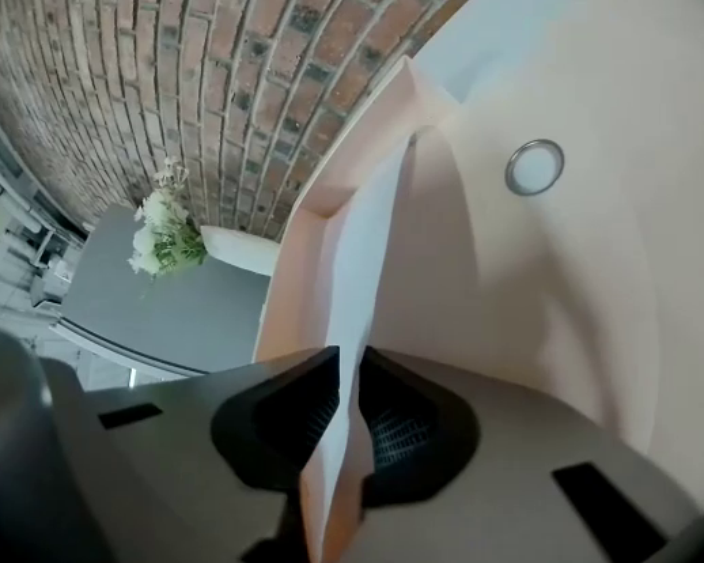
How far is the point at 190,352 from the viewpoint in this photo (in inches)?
24.20

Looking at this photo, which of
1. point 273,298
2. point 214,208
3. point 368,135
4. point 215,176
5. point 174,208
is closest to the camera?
point 368,135

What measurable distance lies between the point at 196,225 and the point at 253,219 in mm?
398

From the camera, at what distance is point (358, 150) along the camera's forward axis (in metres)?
0.149

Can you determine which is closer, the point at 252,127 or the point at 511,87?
the point at 511,87

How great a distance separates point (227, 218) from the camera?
2.304 feet

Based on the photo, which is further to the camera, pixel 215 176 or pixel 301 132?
pixel 215 176

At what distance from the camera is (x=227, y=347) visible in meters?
0.690

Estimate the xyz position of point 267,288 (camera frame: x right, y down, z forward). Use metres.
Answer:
(-0.350, 0.037, 0.813)

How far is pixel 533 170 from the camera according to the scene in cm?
6.3

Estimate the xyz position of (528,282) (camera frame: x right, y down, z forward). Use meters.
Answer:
(0.067, 0.003, 0.064)

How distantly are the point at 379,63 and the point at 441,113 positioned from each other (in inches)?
9.52

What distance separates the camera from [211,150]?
0.392 meters

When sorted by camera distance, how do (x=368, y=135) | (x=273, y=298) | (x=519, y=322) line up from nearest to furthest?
(x=519, y=322) < (x=368, y=135) < (x=273, y=298)

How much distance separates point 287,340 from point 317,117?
39.2 centimetres

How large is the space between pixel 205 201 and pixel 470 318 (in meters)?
0.839

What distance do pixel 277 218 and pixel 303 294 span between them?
0.563 meters

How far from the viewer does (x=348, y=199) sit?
216mm

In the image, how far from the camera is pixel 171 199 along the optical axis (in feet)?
0.850

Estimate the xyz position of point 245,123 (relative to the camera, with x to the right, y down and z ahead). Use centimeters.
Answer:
(-23.2, -33.1, 32.5)

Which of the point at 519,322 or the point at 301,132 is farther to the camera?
the point at 301,132

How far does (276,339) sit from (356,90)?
398mm

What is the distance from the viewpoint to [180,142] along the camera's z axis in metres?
0.357
